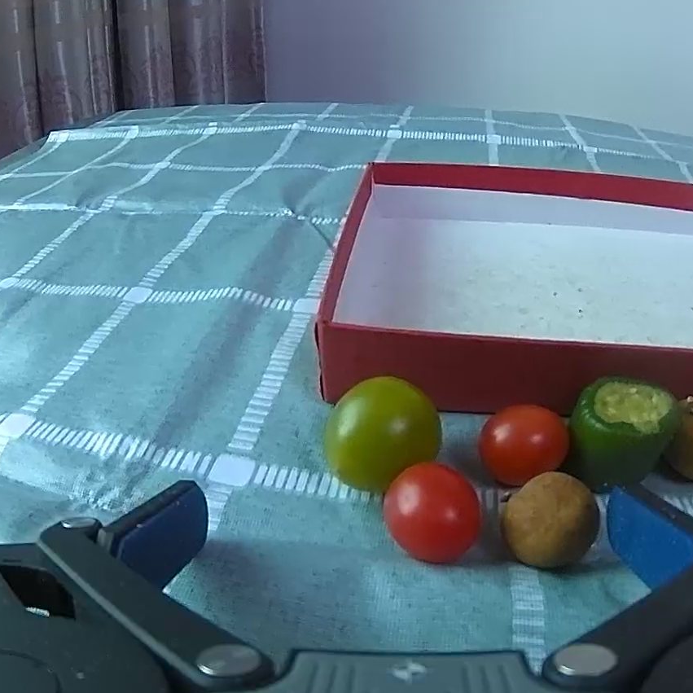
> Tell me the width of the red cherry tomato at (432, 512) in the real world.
2.7cm.
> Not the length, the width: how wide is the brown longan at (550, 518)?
2.7cm.
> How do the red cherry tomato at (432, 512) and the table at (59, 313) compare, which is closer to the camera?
The red cherry tomato.
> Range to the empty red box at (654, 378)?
19.9cm.
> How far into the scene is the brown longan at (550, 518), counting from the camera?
15.1cm.
